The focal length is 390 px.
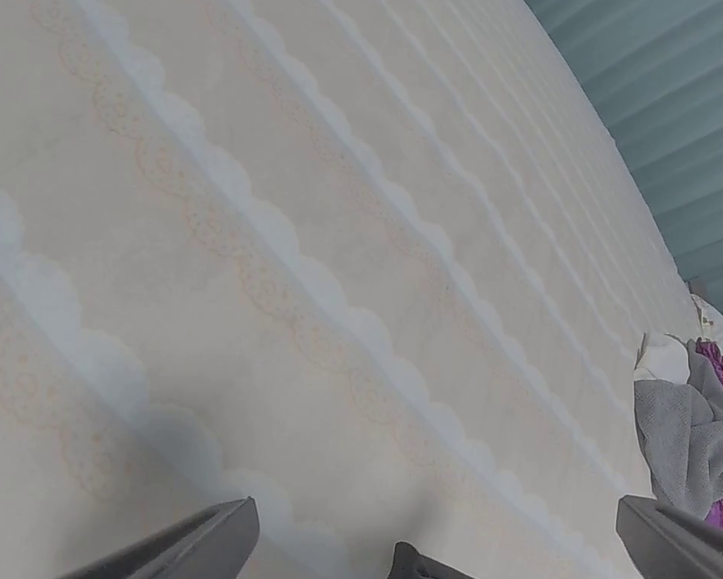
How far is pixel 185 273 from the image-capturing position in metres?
0.127

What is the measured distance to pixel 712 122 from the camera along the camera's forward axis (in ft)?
3.075

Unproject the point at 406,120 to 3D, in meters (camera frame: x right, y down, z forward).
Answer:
(0.026, -0.108, 0.240)

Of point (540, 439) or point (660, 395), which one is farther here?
point (660, 395)

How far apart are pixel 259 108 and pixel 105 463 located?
148 mm

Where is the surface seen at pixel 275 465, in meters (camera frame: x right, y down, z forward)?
(-0.029, 0.056, 0.120)

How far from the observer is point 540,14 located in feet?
3.578

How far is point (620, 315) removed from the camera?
387mm

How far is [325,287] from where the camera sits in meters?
0.158

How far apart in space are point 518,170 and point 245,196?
0.267m

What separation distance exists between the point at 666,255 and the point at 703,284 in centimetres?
67.3

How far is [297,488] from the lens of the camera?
0.397 feet

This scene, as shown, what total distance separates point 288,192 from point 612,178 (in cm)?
75.9

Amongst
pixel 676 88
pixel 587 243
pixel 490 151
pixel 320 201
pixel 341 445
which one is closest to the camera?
pixel 341 445

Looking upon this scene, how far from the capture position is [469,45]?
37.6 cm

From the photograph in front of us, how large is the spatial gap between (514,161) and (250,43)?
0.803 feet

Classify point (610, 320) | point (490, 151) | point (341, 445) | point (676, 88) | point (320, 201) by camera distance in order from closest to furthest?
point (341, 445) < point (320, 201) < point (490, 151) < point (610, 320) < point (676, 88)

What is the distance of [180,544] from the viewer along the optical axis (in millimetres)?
67

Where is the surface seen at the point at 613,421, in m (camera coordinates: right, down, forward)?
(0.218, 0.116, 0.286)

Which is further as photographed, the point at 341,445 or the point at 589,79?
the point at 589,79

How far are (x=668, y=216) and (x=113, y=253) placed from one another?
1.652 m

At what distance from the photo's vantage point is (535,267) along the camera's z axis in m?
0.280
